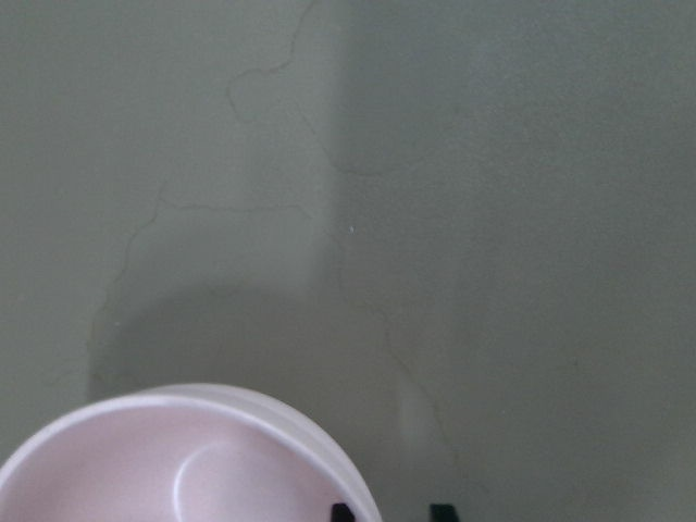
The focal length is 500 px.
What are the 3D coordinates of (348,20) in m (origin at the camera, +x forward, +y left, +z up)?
(0.169, 0.000, 0.081)

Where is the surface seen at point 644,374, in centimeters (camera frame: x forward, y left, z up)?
(16.8, -10.0, -3.9)

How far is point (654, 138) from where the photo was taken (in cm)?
16.2

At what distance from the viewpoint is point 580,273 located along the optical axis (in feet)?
0.551

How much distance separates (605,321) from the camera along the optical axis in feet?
0.552

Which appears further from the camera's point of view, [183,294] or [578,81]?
[183,294]

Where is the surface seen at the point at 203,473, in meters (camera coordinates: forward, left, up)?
(0.179, 0.052, -0.077)

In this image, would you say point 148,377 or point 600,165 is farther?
point 148,377

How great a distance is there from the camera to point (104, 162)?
182 mm

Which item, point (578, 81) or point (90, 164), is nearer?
point (578, 81)

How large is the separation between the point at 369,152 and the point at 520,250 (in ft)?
0.200

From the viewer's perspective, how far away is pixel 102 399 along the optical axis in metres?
0.190

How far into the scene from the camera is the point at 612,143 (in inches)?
6.43

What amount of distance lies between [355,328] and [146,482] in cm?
9.1

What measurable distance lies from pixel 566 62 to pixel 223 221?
0.127 m

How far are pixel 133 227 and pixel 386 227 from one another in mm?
92

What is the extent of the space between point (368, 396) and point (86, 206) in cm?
12.4

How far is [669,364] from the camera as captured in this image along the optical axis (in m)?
0.167

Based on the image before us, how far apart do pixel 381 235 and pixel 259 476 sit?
0.313 feet

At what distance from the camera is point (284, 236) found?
6.99 inches

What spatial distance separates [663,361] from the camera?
6.59 inches
